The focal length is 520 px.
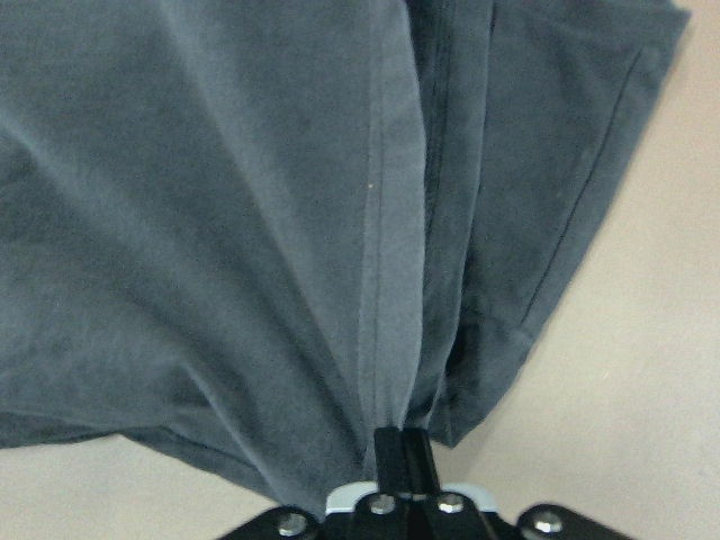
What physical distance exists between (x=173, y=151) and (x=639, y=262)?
0.197 m

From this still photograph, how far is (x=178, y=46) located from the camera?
0.212m

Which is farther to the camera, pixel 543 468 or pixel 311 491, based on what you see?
pixel 543 468

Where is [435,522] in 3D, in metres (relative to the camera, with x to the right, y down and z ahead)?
(0.015, 0.051, 0.104)

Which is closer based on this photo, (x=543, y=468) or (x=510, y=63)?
(x=543, y=468)

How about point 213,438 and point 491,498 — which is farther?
point 213,438

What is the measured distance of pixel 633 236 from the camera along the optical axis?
21.9cm

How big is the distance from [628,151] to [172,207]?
18.9 centimetres

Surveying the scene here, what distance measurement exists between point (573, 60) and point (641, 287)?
0.335ft

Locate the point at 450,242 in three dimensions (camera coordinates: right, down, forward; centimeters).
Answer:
(3.5, -1.0, 20.2)

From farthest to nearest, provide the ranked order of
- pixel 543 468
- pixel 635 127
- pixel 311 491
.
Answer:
pixel 635 127, pixel 543 468, pixel 311 491

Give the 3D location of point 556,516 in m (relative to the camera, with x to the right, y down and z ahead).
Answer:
(0.039, 0.049, 0.103)

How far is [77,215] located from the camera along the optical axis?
0.207 metres

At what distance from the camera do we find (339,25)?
8.29 inches

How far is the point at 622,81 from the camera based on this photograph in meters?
0.224

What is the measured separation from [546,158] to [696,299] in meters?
0.084

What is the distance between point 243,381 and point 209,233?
2.33 inches

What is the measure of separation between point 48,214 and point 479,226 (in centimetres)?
17.3

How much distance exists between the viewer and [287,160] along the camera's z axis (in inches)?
7.92

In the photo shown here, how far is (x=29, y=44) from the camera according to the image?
8.46 inches

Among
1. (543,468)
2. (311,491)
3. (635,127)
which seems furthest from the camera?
(635,127)

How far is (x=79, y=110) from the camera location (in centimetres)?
21.1

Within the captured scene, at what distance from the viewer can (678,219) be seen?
0.724 feet
